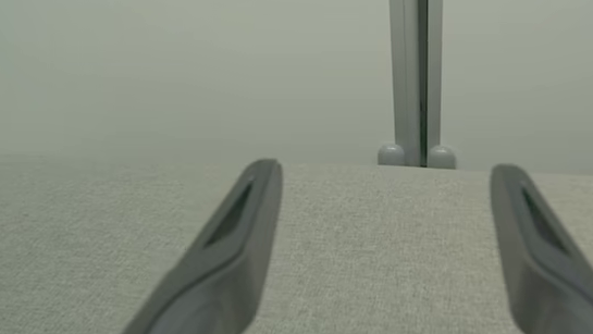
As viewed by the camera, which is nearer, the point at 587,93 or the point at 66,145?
the point at 587,93

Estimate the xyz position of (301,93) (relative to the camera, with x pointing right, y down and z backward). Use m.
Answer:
(0.008, -0.105, -0.746)

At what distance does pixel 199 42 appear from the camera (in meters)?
0.762

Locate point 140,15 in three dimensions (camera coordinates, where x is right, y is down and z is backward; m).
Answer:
(-0.213, -0.212, -0.774)

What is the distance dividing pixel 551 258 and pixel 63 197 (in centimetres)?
43.3

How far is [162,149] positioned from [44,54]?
222mm

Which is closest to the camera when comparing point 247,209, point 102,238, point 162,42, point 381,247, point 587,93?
point 247,209

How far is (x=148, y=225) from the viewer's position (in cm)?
38.8

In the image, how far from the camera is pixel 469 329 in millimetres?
258

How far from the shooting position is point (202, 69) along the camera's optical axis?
30.78 inches

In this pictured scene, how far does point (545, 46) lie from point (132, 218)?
49.5 centimetres

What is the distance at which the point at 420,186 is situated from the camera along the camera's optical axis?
403mm

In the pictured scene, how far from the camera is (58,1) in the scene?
808 millimetres

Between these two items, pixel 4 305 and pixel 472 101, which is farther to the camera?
pixel 472 101

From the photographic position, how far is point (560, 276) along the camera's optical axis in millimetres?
72

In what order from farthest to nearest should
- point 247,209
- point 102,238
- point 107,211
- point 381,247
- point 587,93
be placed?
1. point 587,93
2. point 107,211
3. point 102,238
4. point 381,247
5. point 247,209

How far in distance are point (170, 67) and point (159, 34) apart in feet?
0.162

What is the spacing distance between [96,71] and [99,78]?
1.2 cm

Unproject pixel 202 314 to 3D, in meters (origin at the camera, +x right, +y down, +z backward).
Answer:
(-0.012, 0.020, -0.075)

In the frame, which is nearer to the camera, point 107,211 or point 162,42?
point 107,211

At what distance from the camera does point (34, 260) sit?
1.196 feet

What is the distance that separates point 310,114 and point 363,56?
0.120m

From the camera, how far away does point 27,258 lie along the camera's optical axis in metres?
0.368
